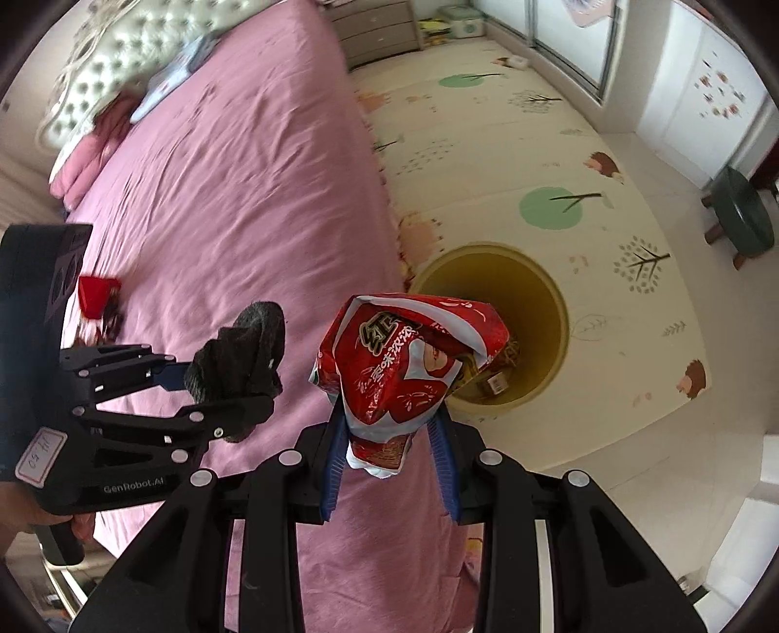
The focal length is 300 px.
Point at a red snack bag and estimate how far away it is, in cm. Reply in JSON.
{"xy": [393, 352], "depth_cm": 10.3}
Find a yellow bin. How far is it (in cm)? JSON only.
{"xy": [491, 273], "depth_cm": 56.2}
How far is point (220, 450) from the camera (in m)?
0.255
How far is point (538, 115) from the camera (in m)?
0.826
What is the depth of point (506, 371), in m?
0.650
